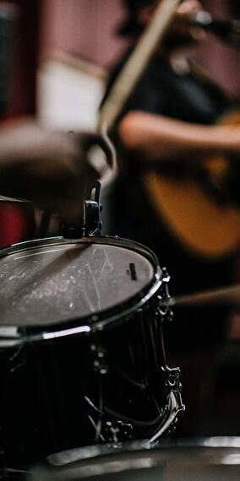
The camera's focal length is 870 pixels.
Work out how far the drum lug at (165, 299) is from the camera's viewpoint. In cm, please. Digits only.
106.7
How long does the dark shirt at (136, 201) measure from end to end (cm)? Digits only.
65.4
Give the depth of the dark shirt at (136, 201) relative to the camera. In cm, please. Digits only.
193.4
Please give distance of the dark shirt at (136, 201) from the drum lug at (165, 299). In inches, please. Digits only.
34.7
